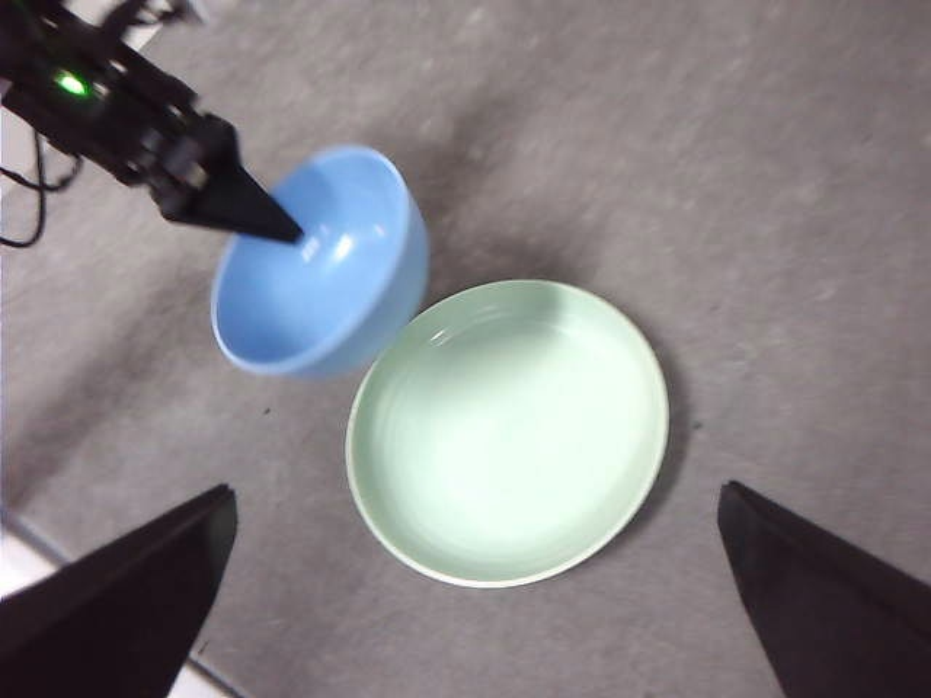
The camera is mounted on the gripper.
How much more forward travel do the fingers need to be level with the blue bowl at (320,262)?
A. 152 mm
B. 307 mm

B.

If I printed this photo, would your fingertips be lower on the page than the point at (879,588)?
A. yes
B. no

B.

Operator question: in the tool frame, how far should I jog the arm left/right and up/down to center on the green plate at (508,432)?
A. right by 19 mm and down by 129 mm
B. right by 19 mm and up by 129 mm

A.

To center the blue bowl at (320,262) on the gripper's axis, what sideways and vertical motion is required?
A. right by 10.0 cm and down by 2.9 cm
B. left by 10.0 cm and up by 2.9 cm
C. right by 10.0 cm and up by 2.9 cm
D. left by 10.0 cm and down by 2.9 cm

D.

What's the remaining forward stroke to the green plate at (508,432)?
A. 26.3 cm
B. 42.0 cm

A.

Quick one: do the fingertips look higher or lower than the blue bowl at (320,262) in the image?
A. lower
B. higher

A.

